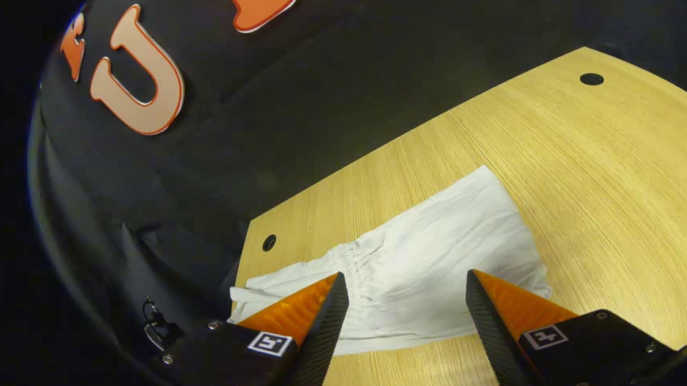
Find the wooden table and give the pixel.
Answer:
(626,186)

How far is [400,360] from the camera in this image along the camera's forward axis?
0.732ft

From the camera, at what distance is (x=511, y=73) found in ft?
1.35

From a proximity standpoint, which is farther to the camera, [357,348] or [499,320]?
[357,348]

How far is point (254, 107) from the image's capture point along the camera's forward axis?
461 millimetres

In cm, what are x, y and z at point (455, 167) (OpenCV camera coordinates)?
(19.4, -4.9, 40.8)

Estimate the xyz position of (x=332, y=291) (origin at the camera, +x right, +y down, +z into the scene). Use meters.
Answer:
(-0.009, 0.064, 0.136)

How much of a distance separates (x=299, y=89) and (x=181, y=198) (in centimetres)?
56.1

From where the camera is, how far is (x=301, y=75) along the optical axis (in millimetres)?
412

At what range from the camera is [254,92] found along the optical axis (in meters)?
0.43

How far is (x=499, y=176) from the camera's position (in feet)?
1.10

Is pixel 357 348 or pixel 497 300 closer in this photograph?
pixel 497 300

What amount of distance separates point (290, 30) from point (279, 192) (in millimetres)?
476

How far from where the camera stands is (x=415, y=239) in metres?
0.32

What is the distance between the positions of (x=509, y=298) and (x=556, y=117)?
410 millimetres

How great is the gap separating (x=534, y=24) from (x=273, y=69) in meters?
0.54

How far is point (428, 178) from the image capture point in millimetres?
434

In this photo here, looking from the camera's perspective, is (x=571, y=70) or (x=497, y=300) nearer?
(x=497, y=300)
